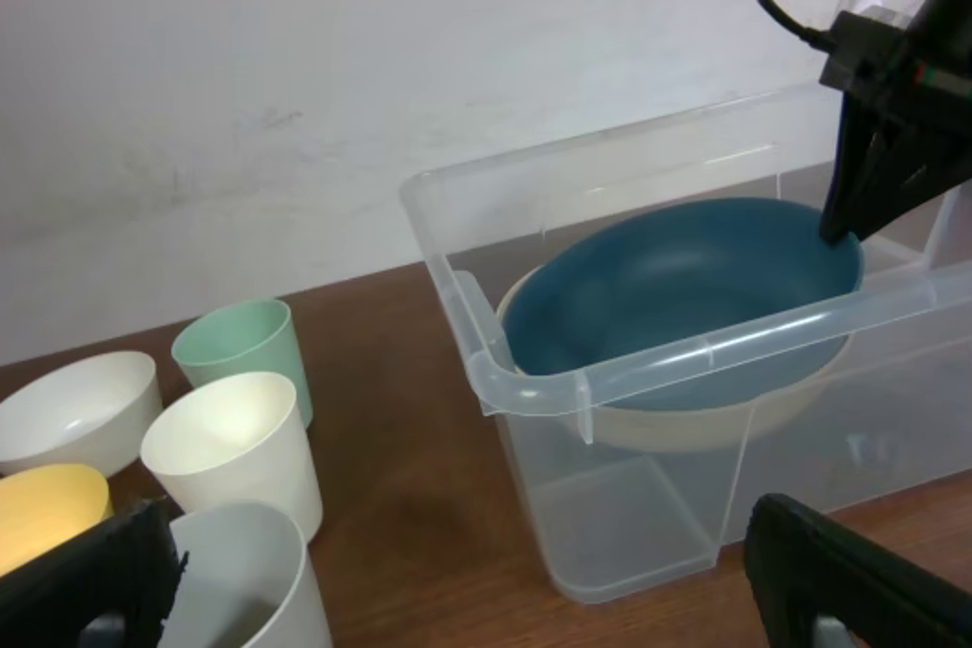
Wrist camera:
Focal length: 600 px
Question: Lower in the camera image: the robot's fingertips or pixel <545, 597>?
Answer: pixel <545, 597>

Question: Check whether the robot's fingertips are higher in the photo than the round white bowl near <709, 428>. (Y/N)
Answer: N

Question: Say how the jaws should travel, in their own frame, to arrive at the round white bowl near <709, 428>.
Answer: right 8.9 cm, then down 6.0 cm, then forward 10.8 cm

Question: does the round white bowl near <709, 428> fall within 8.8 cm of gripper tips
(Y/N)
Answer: N

